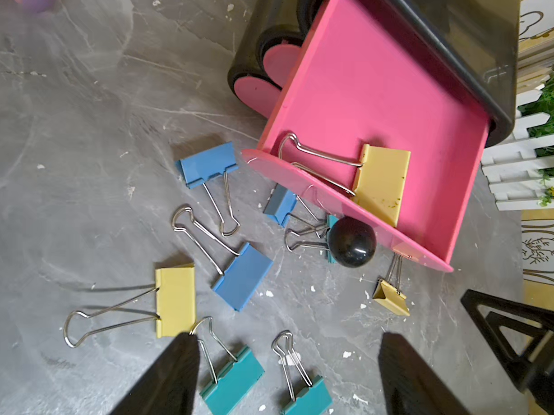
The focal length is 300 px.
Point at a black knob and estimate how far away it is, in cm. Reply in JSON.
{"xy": [350, 235], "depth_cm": 18.7}
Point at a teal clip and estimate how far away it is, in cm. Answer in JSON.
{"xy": [314, 400], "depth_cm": 29.7}
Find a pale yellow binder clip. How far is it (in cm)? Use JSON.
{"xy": [389, 295], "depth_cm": 37.4}
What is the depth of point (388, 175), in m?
0.21
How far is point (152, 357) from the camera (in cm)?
24.2
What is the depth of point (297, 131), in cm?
20.0
